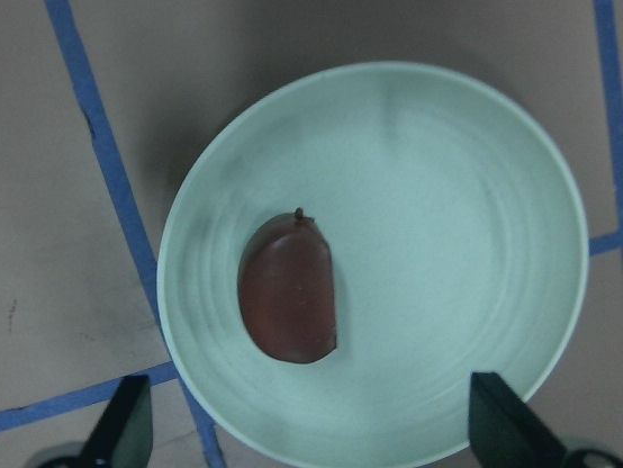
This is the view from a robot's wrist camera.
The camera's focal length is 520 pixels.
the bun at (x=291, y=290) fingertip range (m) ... 0.057
